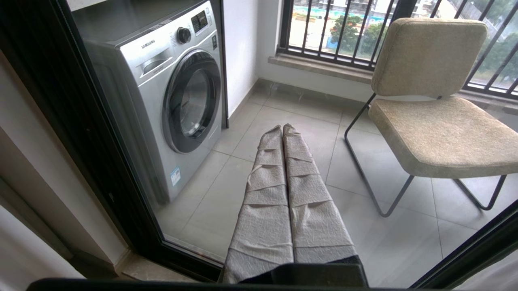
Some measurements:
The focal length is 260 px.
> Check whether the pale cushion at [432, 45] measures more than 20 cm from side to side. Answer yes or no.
yes
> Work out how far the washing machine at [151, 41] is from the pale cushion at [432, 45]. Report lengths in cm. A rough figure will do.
They're about 130 cm apart.
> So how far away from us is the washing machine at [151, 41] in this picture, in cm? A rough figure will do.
Estimated at 87 cm.
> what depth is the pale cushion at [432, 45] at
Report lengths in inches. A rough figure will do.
51 in from the camera.
